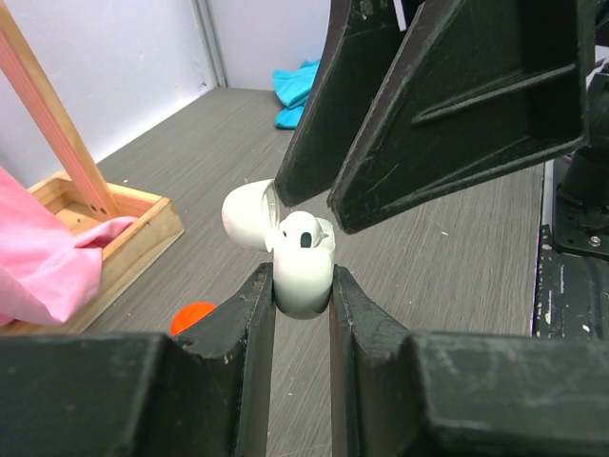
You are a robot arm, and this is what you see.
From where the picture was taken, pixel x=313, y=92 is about 0.15 m away.
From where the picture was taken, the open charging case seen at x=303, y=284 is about 0.12 m away.
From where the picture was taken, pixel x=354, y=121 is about 0.15 m away.
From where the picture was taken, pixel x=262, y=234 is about 0.12 m away.
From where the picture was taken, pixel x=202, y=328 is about 0.08 m away.
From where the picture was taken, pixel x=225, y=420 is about 0.06 m away.
